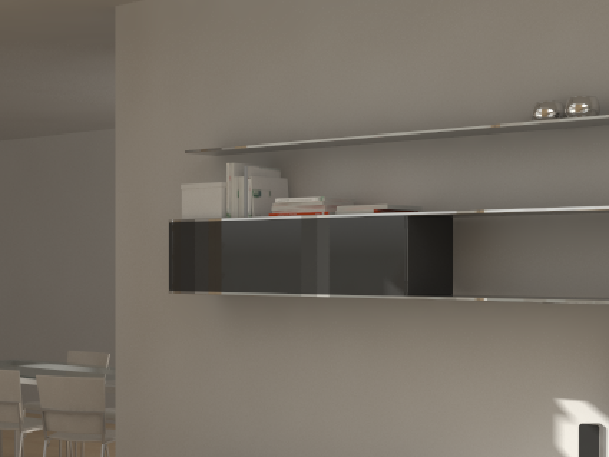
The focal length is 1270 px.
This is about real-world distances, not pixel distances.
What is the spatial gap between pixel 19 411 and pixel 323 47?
3.62 meters

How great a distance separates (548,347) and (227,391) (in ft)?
5.06

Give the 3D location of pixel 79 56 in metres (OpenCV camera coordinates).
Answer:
(-1.33, -1.02, 7.47)

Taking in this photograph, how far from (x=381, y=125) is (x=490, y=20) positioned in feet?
1.94

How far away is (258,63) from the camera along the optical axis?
546cm

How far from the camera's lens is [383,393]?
503 centimetres

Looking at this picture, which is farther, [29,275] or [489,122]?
[29,275]

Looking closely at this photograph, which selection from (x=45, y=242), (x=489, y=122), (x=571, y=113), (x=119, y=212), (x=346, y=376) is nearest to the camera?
(x=571, y=113)

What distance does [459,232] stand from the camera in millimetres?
4833

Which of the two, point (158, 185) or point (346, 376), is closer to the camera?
point (346, 376)

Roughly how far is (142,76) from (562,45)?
2.10 meters

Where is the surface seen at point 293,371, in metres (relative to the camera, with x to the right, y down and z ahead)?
(-0.05, 0.60, 5.31)

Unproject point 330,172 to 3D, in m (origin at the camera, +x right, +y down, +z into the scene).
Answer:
(0.10, -0.23, 5.21)

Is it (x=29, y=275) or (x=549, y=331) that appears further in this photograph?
(x=29, y=275)

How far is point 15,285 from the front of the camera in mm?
12379

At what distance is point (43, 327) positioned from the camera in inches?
476

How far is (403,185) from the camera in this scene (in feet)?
16.4

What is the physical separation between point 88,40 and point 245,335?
2297 mm

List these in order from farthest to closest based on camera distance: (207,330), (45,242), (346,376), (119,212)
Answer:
1. (45,242)
2. (119,212)
3. (207,330)
4. (346,376)

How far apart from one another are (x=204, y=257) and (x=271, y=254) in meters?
0.36

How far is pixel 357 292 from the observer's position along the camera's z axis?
4.74 metres

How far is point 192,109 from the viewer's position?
5.70 meters

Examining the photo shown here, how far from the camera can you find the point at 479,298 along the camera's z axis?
174 inches
